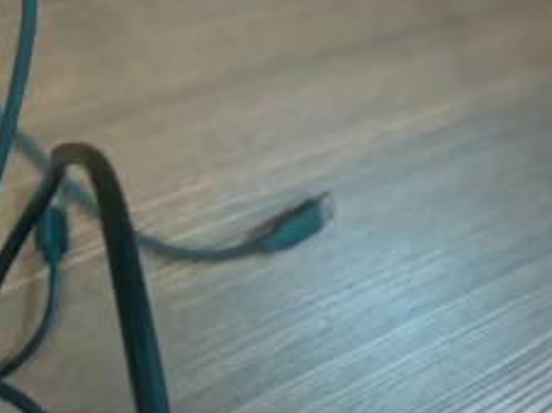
camera depth of pixel (434, 151) (metres) ... 0.42
camera proximity pixel (451, 115) vs pixel (324, 239) ... pixel (324, 239)
depth at pixel (81, 392) (metres) ... 0.29
pixel (198, 146) distance from lens (metres) ... 0.35
range to pixel (173, 236) (metres) ... 0.33
viewer distance to pixel (149, 183) (metres) ... 0.33
distance pixel (451, 115) to pixel (198, 146) (metres) ... 0.15
pixel (149, 183)–pixel (434, 151) distance (metres) ... 0.16
